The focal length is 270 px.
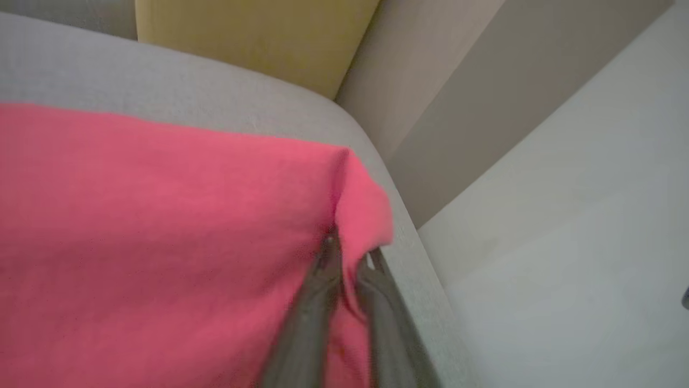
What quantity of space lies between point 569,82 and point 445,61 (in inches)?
7.05

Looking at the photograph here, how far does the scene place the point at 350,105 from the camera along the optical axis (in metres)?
0.456

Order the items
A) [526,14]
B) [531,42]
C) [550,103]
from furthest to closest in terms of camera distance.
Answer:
[550,103]
[531,42]
[526,14]

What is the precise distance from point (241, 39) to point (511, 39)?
31.9 cm

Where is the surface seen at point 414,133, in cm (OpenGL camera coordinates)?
(9.1, 10.7, -34.7)

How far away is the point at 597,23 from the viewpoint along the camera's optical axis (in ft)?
0.912

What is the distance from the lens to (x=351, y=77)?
17.67 inches

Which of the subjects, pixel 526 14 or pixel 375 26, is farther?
pixel 375 26

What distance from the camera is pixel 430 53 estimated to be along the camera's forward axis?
0.320 m

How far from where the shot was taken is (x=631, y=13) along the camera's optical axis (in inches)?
10.96

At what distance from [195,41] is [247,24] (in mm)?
71

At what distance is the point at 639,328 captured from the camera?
0.222m

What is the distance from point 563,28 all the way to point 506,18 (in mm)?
83

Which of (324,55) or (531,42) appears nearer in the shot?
(531,42)

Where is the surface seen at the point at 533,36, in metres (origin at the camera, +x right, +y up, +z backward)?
(0.202, 0.191, -0.274)

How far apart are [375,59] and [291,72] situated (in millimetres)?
129

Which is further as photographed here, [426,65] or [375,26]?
[375,26]

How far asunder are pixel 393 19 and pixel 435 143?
18.5 cm

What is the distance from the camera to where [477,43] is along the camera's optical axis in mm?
267

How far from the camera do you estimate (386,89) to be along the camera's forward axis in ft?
1.258

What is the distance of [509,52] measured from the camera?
28.3cm

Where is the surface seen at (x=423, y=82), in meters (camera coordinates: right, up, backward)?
(0.098, 0.166, -0.329)

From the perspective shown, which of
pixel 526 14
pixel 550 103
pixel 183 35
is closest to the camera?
pixel 526 14
